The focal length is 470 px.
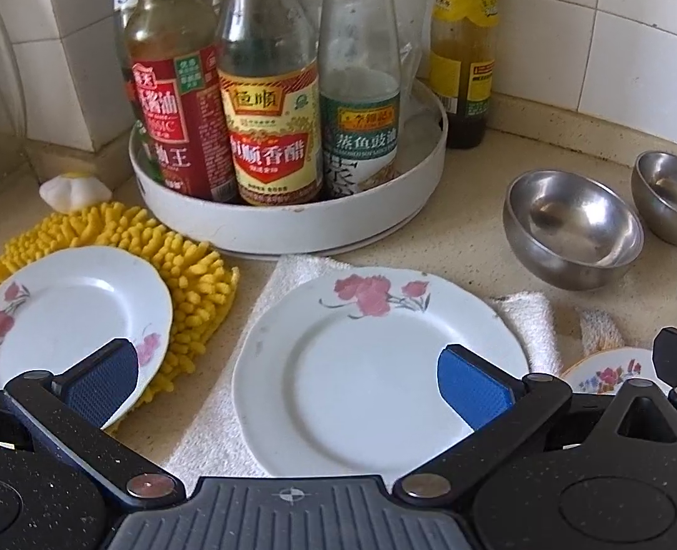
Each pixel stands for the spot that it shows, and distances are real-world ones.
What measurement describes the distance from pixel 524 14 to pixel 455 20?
0.106 metres

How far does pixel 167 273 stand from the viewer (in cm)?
32.6

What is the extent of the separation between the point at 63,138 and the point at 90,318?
24.3 cm

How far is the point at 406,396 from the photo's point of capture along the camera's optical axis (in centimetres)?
26.7

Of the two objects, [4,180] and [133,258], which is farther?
[4,180]

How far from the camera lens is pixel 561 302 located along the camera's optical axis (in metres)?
0.326

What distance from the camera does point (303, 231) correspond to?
1.075 ft

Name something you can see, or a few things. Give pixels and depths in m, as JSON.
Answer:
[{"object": "bottle rack", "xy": [293, 218], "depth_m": 0.318}, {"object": "yellow mat", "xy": [199, 280], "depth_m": 0.325}, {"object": "small plate", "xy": [62, 311], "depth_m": 0.295}, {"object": "white towel", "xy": [293, 274], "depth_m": 0.343}, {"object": "big plate", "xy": [380, 368], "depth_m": 0.281}]

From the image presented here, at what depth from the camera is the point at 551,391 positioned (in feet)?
0.305

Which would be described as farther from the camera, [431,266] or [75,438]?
[431,266]

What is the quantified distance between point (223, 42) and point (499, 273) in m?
0.258

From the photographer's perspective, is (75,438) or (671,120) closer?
(75,438)

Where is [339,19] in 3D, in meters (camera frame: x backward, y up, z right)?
(-0.258, 0.157, 0.003)

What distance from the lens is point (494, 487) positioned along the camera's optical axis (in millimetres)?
61

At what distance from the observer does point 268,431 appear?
24.3cm

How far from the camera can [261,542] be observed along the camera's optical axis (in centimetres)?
5.1

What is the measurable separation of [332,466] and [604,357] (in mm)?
181

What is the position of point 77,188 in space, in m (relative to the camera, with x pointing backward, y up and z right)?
(-0.364, 0.074, -0.231)
